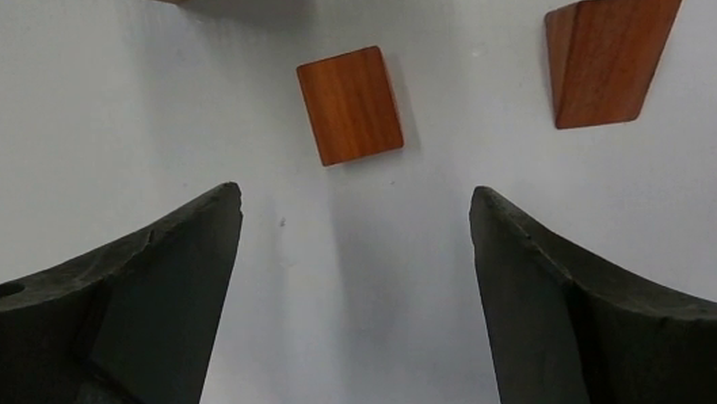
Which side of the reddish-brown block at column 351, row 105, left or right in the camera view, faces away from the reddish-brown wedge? Left.
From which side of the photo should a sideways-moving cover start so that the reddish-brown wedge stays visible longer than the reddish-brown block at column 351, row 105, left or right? Left.
